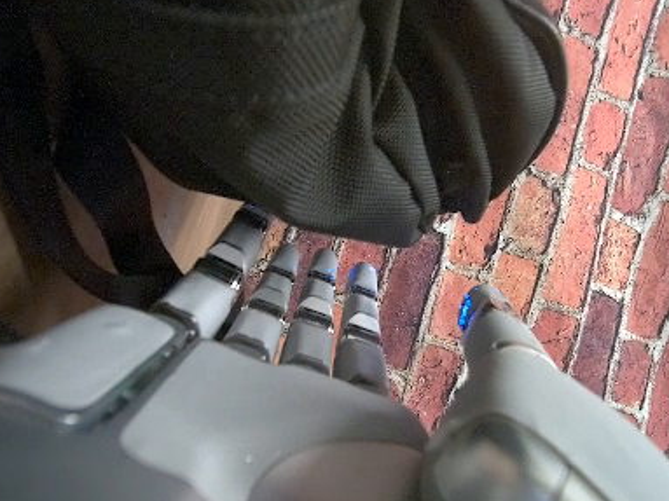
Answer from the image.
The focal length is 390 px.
the point at [35, 124] z-depth: 5 in
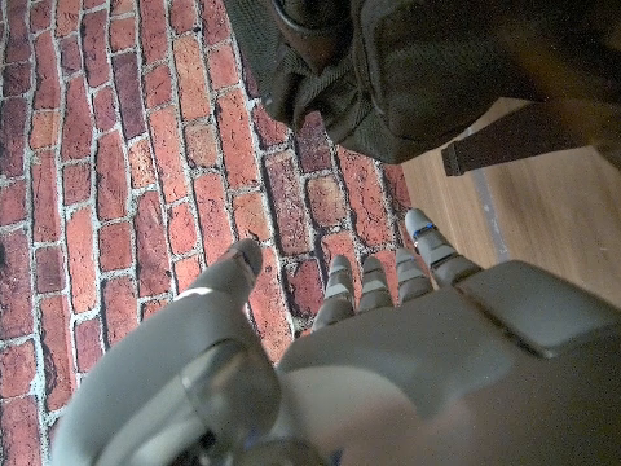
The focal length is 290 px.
the point at [8, 337] z-depth: 22 in
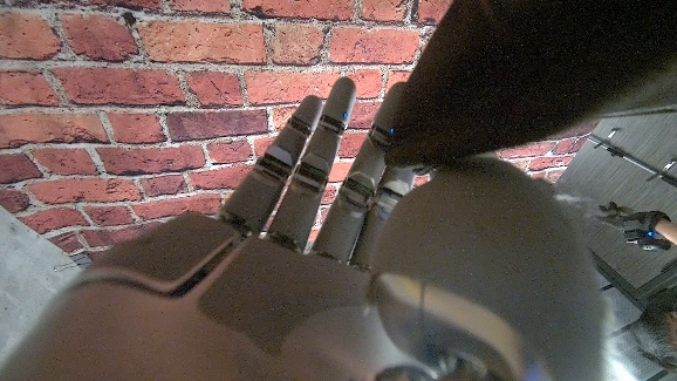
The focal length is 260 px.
the point at [82, 264] z-depth: 27 in
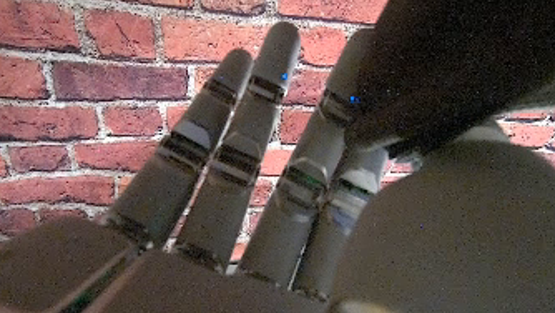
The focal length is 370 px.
the point at [93, 64] z-depth: 21 in
